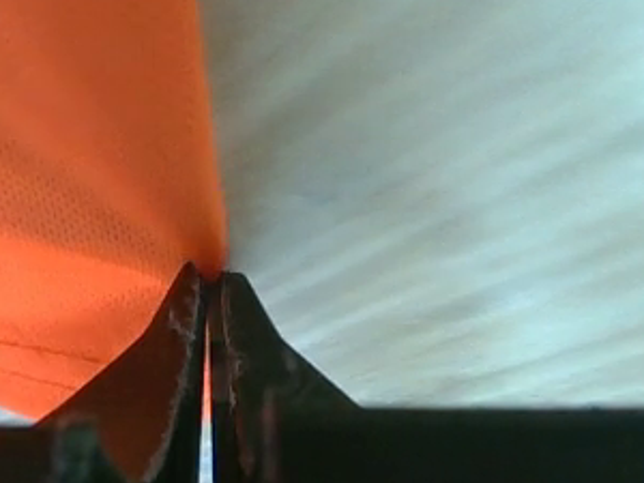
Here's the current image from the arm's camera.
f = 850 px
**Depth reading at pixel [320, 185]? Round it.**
0.13 m.

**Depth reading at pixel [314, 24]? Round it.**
0.10 m.

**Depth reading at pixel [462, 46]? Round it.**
0.10 m.

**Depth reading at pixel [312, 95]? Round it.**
0.11 m.

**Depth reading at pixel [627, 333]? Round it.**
0.16 m.

